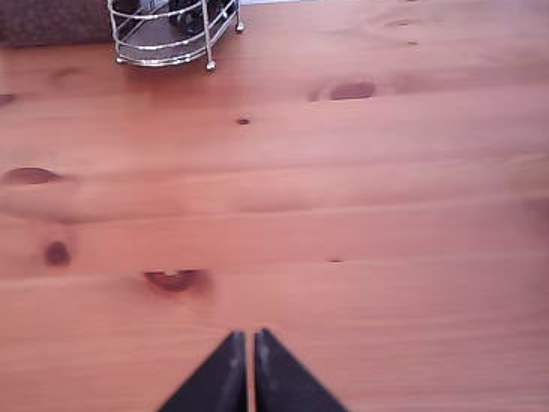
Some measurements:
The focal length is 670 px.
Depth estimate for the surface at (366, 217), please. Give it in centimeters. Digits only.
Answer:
40.7
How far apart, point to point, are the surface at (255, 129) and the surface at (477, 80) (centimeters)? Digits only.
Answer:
18.8
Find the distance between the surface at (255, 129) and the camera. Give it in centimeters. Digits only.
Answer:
50.8
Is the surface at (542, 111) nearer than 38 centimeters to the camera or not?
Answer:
no
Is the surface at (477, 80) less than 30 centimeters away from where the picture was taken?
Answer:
no
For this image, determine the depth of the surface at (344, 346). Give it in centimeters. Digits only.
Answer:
32.3
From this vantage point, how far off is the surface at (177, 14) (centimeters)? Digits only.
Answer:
63.1
